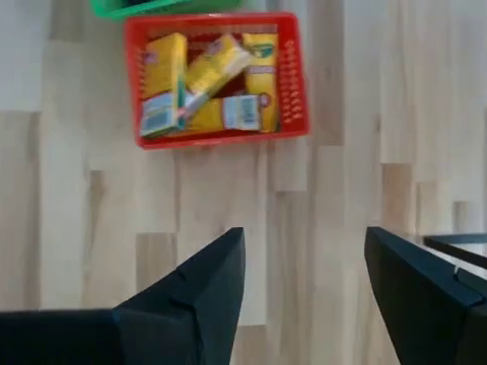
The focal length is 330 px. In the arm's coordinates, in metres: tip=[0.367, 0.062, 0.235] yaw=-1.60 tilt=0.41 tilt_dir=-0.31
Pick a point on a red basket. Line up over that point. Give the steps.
Red basket: at (203, 28)
Where the gripper would land: (262, 207)
Error right in the picture ≈ -0.059 m
Error up in the picture ≈ 0.162 m
Picture right, in the arm's axes = (cos(yaw), sin(yaw)) = (cos(-1.60), sin(-1.60)) = (-0.029, -1.000)
Picture up, in the arm's axes = (-sin(yaw), cos(yaw)) = (1.000, -0.029)
Move = error right × picture right + error up × picture up = -0.059 × (-0.029, -1.000) + 0.162 × (1.000, -0.029) = (0.164, 0.054) m
Goal = tip + move = (0.367, 0.062) + (0.164, 0.054) = (0.531, 0.116) m
Length of the move = √(0.164² + 0.054²) = 0.173 m
Lined up before moving (within 0.02 m)? 0.173 ≥ 0.02, so no
